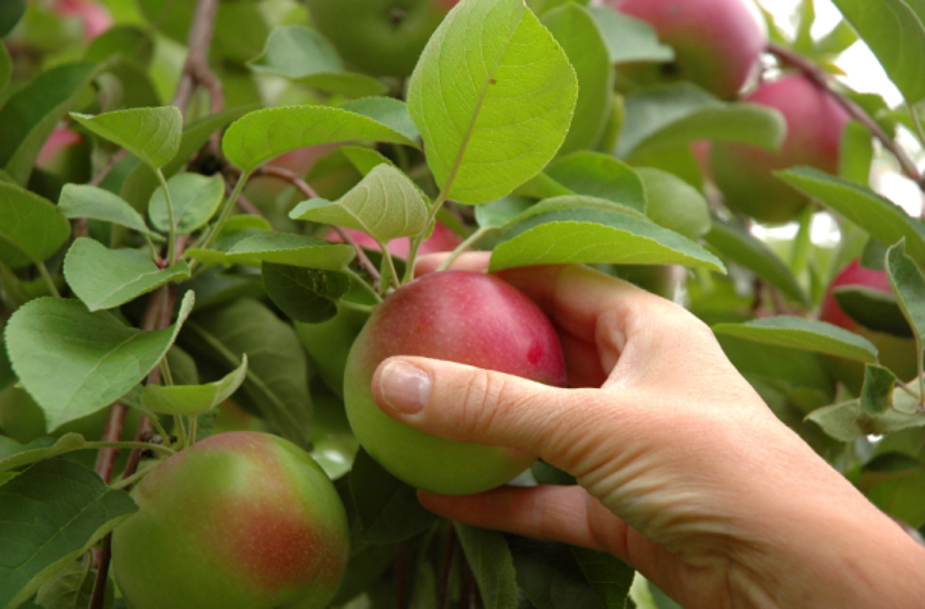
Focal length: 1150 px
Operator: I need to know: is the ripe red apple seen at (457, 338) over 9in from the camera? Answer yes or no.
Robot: yes
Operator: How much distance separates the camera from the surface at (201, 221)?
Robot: 39.8cm
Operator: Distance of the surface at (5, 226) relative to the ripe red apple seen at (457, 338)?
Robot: 15.3cm
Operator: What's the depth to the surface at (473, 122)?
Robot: 34.5cm
